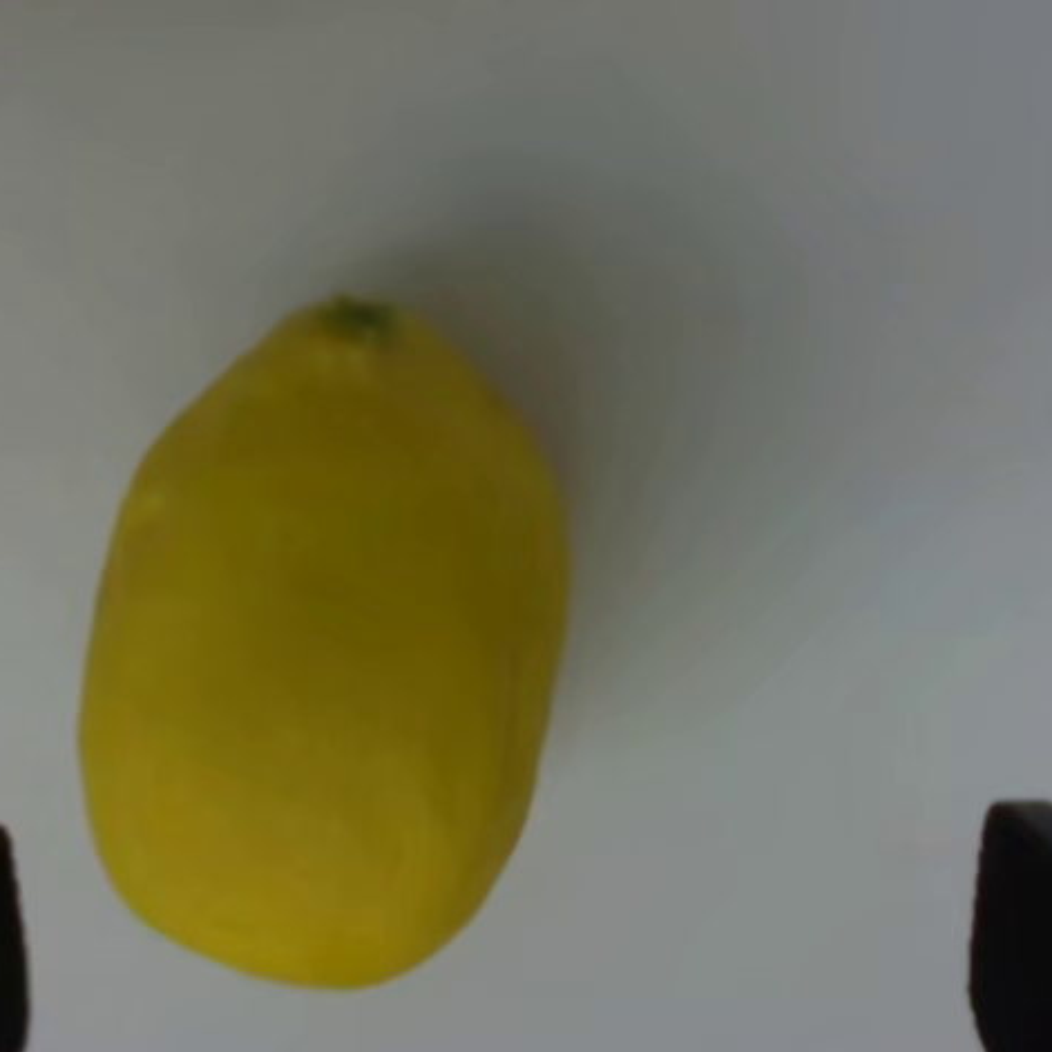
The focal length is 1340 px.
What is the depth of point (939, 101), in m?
0.183
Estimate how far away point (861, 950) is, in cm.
21.2
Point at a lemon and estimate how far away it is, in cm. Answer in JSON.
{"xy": [322, 657], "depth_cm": 14.6}
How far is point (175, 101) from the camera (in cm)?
19.0
